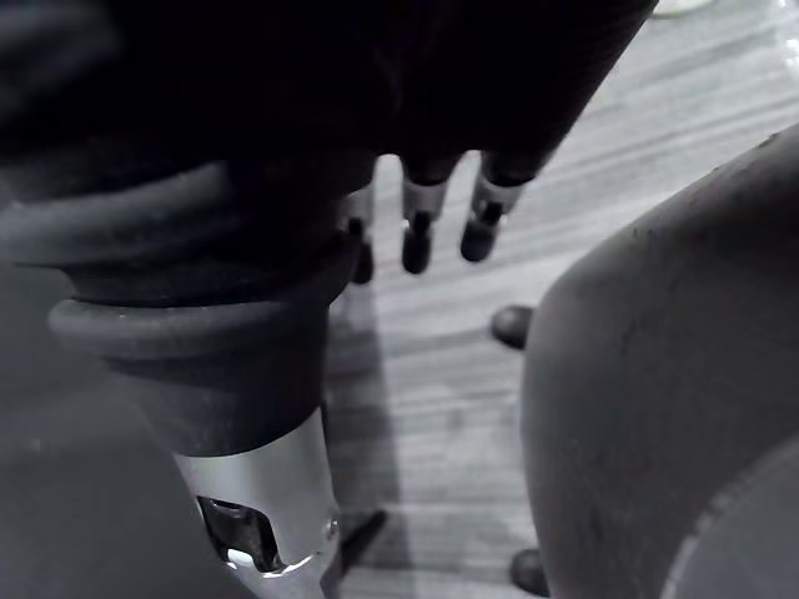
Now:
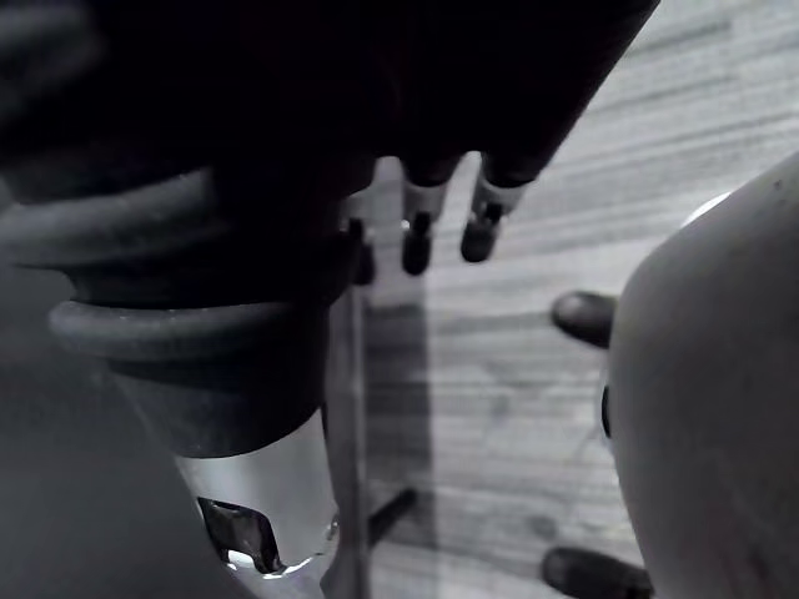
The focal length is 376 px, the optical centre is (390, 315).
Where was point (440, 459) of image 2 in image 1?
[406, 478]
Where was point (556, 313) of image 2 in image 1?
[495, 328]
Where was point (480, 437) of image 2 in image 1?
[441, 452]
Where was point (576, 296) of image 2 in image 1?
[510, 310]
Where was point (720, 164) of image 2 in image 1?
[622, 186]
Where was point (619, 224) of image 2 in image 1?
[543, 244]
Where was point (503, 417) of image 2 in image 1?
[460, 430]
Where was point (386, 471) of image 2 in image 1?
[356, 496]
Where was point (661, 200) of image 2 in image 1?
[575, 221]
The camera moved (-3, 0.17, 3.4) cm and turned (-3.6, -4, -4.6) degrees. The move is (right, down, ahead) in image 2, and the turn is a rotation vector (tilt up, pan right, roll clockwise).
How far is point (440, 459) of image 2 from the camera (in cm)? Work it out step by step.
Same point in image 1: (406, 478)
Lens distortion: small
With the camera's turn undone = (406, 478) rotated by (3.6, 4, 4.6) degrees = (420, 453)
Shift in x = 420 - 440 = -20 px
Pixels from centre = 420 - 390 = 30 px
Depth = (focal length · move right - pixels from centre · move ahead) / shift = (376 · (-3) - 30 · 3.4) / (-20) = (-1128 - 102) / (-20) = -1230 / (-20) = 61.5 cm
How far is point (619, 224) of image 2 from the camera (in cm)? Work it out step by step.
Same point in image 1: (543, 244)
Lens distortion: small
With the camera's turn undone = (543, 244) rotated by (3.6, 4, 4.6) degrees = (583, 231)
Shift in x = 583 - 619 = -36 px
Pixels from centre = 583 - 390 = 193 px
Depth = (focal length · move right - pixels from centre · move ahead) / shift = (376 · (-3) - 193 · 3.4) / (-36) = (-1128 - 656.2) / (-36) = -1784.2 / (-36) = 49.6 cm
